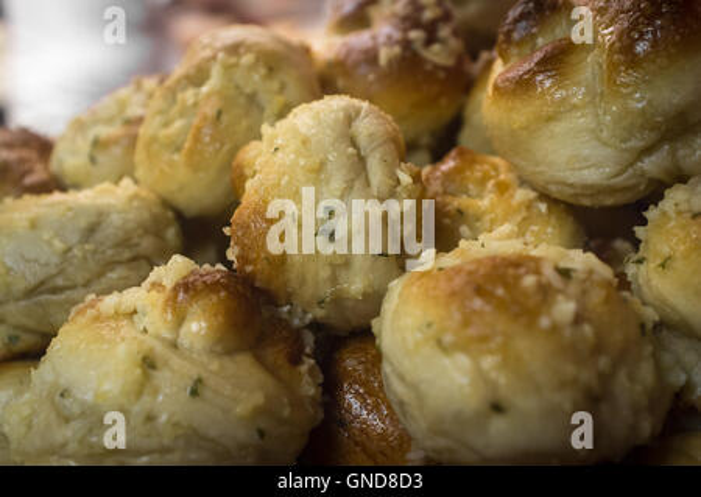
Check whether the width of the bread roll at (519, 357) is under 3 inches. yep
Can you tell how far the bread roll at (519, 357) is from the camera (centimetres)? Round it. The bread roll at (519, 357) sits about 19 centimetres away.
